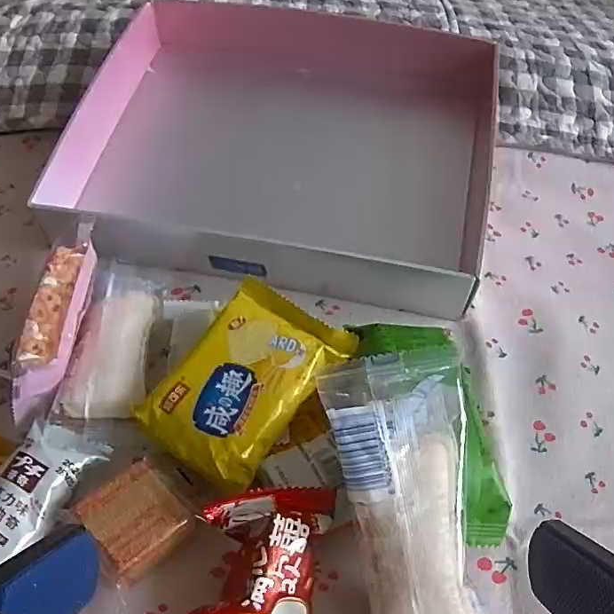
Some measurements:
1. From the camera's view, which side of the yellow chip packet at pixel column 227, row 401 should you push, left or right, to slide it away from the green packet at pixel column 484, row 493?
Right
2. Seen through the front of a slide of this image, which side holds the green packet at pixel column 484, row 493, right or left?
Right
